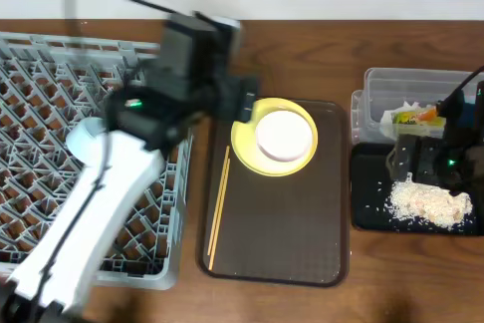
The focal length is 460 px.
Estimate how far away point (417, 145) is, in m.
0.631
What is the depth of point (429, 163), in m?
0.622
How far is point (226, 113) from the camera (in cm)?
61.8
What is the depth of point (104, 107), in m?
0.481
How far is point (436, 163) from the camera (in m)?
0.616
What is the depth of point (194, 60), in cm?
50.0
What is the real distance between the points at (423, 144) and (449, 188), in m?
0.073
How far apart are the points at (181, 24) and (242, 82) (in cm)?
13.8
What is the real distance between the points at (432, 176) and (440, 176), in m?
0.012
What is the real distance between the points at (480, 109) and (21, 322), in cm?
56.0
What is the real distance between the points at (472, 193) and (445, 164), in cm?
7.6
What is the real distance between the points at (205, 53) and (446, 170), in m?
0.349
